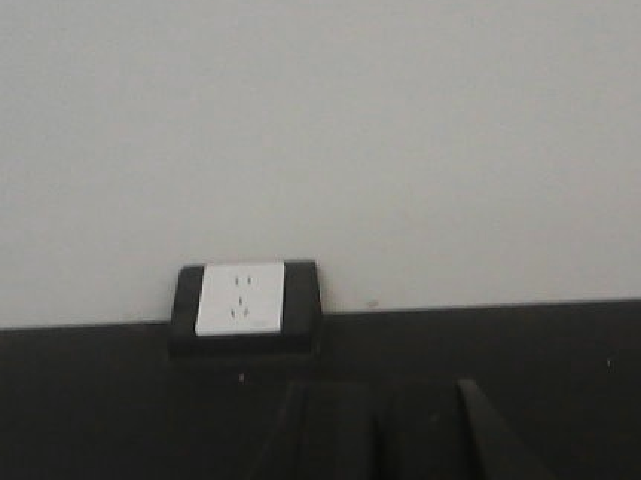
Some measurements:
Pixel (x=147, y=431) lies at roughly 652 mm from the camera.
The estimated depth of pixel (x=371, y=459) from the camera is 93 mm.
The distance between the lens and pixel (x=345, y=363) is 717 mm.
